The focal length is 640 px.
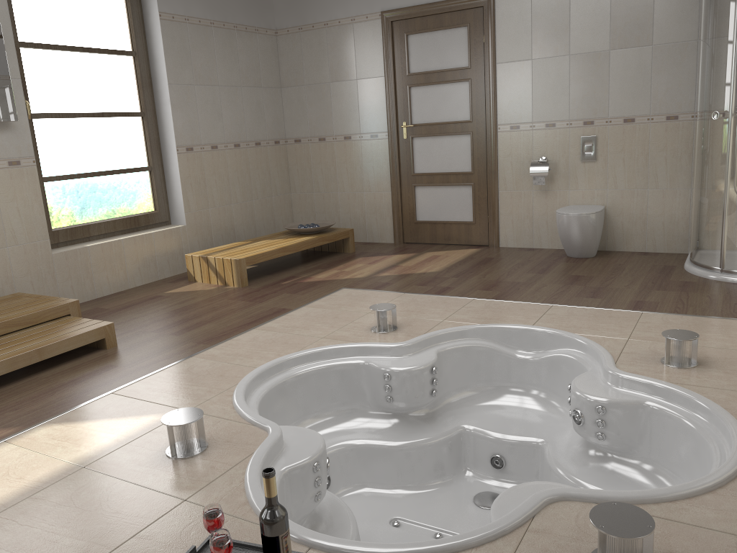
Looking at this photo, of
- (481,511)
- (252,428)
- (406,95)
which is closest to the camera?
(252,428)

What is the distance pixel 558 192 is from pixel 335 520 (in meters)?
3.71

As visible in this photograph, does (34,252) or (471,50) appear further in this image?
(471,50)

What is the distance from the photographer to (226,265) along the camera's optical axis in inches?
192

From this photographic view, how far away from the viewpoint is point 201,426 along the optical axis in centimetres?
232

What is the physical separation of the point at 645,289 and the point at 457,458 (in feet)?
5.73

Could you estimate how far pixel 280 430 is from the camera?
241 cm

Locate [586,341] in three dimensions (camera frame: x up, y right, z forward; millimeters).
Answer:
(-319, 1066, 3126)

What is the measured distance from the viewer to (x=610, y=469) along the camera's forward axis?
2.70 metres

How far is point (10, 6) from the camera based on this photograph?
4278mm

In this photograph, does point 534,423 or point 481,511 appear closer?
point 481,511

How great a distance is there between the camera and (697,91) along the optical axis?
4683mm

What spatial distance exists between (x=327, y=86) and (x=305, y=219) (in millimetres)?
1379

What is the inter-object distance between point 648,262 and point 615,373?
7.67ft

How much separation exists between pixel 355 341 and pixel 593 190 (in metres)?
2.82

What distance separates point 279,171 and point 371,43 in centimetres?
158

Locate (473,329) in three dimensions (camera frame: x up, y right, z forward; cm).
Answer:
(-29, 57, 346)

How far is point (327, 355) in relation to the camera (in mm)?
3286

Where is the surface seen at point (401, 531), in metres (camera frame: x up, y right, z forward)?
(-1.13, 0.14, 2.82)

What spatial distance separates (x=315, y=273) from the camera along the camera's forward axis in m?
5.15

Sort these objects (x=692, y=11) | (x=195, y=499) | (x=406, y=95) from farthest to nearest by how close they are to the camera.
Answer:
(x=406, y=95) → (x=692, y=11) → (x=195, y=499)

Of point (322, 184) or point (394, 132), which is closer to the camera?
point (394, 132)

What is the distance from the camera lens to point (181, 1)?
534 cm
